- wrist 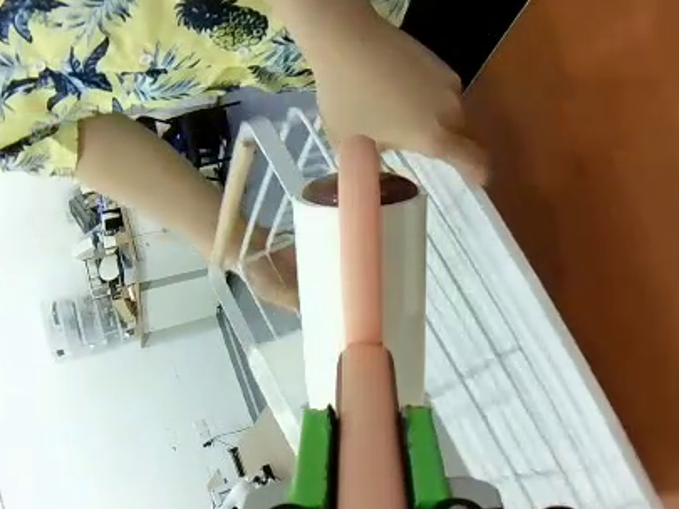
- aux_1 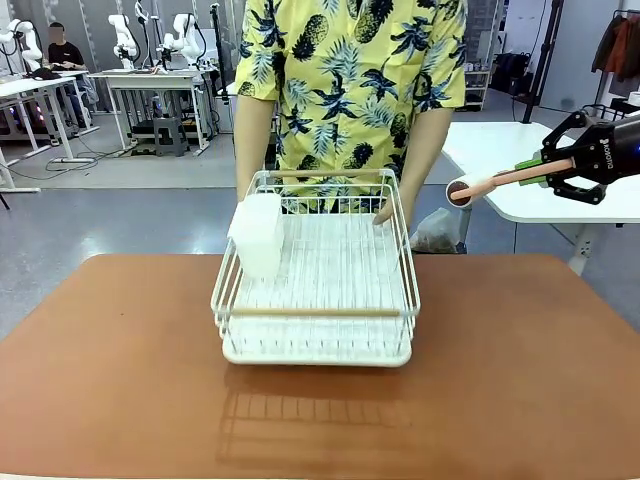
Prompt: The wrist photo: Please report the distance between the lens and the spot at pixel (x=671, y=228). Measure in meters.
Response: 0.38 meters from the camera.

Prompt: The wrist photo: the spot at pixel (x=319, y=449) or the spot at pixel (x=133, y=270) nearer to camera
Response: The spot at pixel (x=319, y=449) sits closer.

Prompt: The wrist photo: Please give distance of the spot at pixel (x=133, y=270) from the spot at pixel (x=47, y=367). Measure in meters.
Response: Straight line: 1.11 meters.

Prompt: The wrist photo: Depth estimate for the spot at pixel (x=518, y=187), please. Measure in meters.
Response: The camera is 0.53 meters from the spot at pixel (x=518, y=187).

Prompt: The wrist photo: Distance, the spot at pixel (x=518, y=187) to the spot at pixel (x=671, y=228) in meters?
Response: 0.17 meters

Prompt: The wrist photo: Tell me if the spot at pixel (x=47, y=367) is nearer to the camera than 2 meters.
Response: nope

